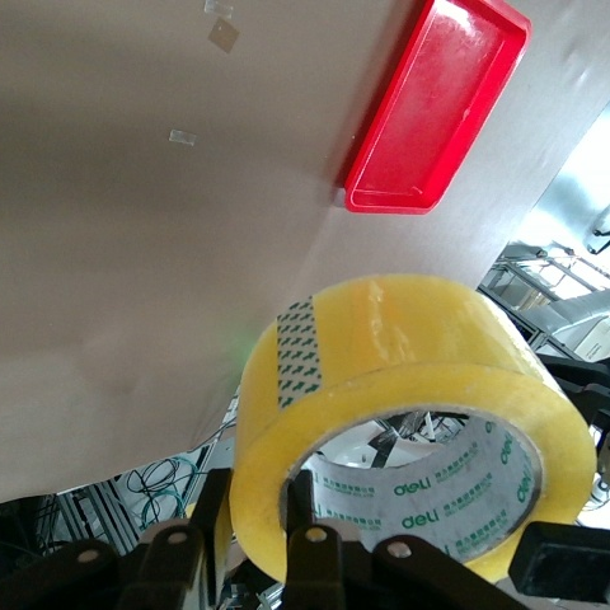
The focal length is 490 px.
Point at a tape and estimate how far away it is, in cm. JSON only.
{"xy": [379, 348], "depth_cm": 12.5}
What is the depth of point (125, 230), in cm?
58.0
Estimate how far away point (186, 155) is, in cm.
56.6
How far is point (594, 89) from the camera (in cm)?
111.2
